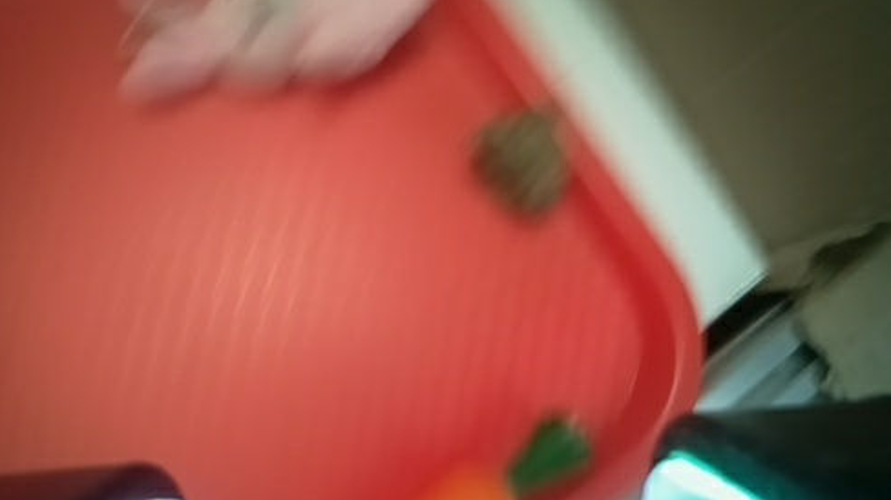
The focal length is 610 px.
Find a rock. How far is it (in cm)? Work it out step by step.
Pixel: (521, 163)
Edge pixels: (510, 113), (531, 215)
Apparent span = √((531 − 510)² + (215 − 113)²) = 104 px
Physical span ≈ 3.9 cm
Depth = focal length × physical span ÷ apparent span = 610 × 3.9 ÷ 104 = 22.9 cm
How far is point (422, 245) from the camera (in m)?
0.223
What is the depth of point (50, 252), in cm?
20.5
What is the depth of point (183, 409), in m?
0.205
